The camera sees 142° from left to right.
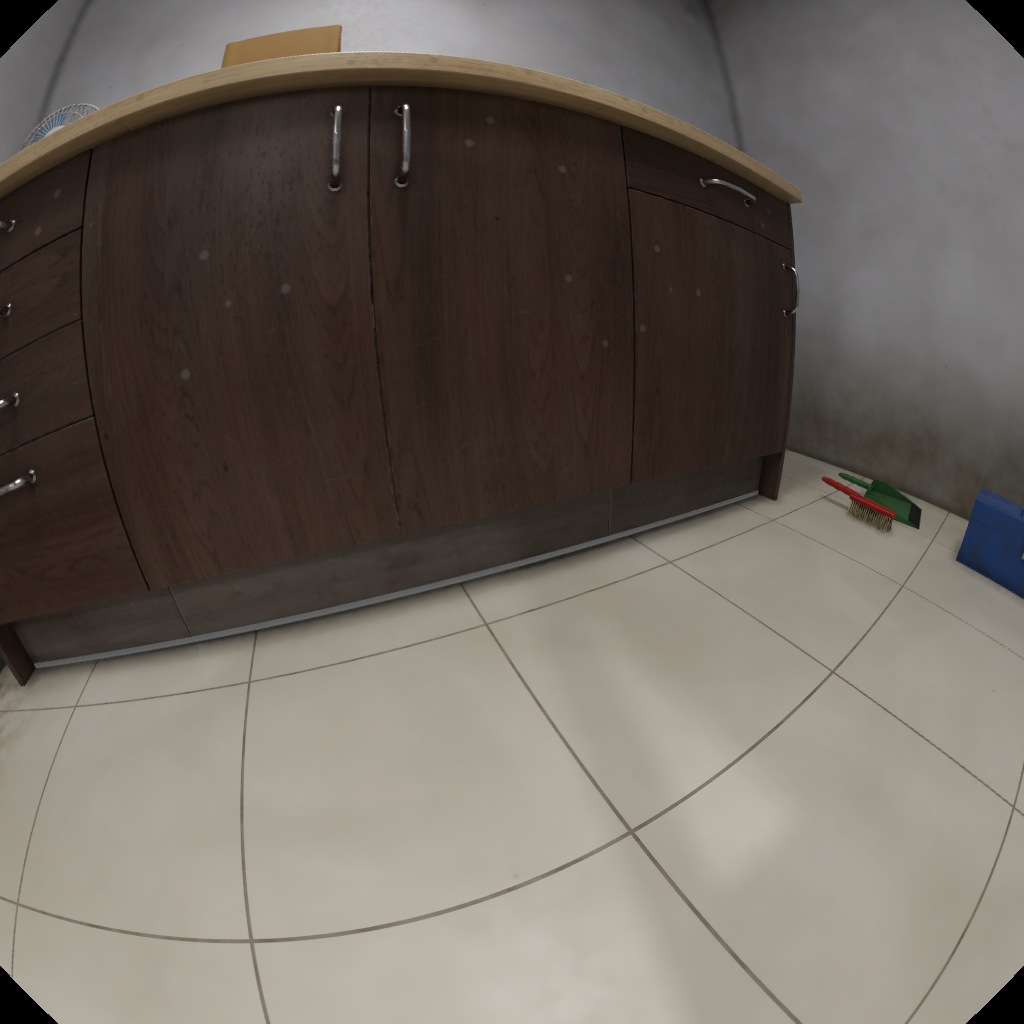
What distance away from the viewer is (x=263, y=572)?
60.8 centimetres

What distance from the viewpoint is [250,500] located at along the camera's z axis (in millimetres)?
505

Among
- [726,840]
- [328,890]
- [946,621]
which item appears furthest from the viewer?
[946,621]

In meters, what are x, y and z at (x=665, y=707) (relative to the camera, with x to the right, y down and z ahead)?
(0.198, 0.253, 0.467)

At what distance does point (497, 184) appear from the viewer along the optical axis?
0.479 m

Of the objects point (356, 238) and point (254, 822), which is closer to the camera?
point (254, 822)

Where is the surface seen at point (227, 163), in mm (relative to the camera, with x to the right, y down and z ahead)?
(-382, -468, 314)

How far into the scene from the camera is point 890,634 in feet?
1.609

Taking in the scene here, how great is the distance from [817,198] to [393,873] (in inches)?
88.58

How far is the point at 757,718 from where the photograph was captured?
0.420m

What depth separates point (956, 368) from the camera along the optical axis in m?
0.750

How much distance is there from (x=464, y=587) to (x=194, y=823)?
1.963ft

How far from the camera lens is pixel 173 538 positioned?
46.6 cm

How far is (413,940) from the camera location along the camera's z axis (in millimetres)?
214

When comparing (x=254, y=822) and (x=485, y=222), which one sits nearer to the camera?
(x=254, y=822)

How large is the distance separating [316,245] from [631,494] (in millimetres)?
759

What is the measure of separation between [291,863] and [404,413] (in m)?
0.583

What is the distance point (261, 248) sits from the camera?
1.285 ft

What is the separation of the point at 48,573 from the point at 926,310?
241.3 centimetres

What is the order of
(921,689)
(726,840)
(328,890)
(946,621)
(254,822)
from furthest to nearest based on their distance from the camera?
(946,621) → (921,689) → (254,822) → (726,840) → (328,890)

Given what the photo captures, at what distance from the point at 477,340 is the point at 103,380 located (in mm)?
561

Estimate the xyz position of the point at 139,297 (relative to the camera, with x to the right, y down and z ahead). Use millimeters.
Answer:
(-497, -286, 334)

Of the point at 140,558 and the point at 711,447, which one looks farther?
the point at 711,447
